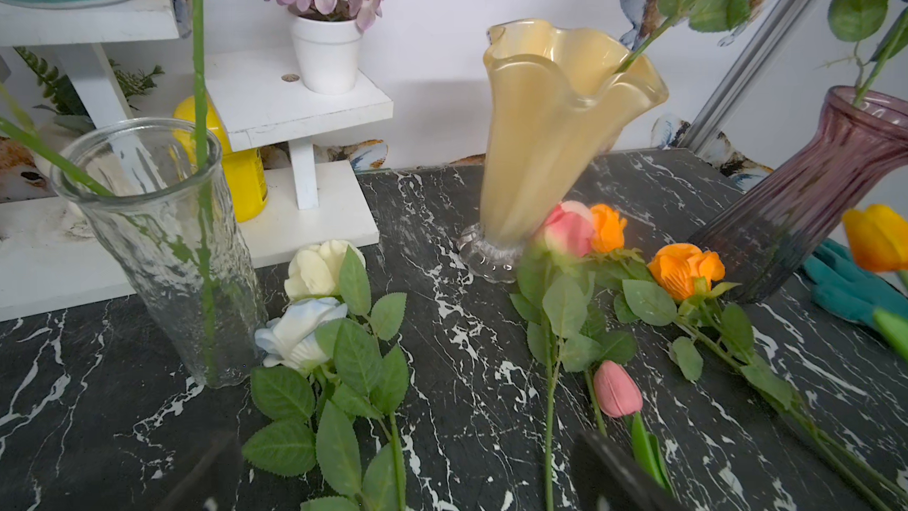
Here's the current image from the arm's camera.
If a plate must go to the right of both the white-blue rose at (x=285, y=338) and the pink tulip at (x=620, y=399) in the image, which one must it go beside, the white-blue rose at (x=285, y=338) or the pink tulip at (x=620, y=399)? -> the pink tulip
Pushing the white-blue rose at (x=285, y=338) away from the pink tulip at (x=620, y=399): right or left, camera view? -> left
